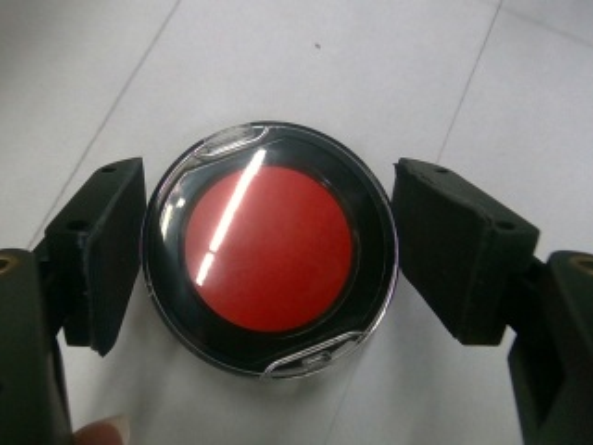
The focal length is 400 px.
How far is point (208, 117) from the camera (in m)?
0.120
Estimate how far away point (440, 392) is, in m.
0.105
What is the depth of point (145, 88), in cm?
12.1
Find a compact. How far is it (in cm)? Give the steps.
Pixel: (271, 243)
Edge pixels: (270, 123), (270, 377)
Size in the image = 377 − 123 = 254 px
Actual size ≈ 5.6 cm
Depth = focal length × actual size ÷ size in the image = 400 × 5.6 ÷ 254 = 8.8 cm
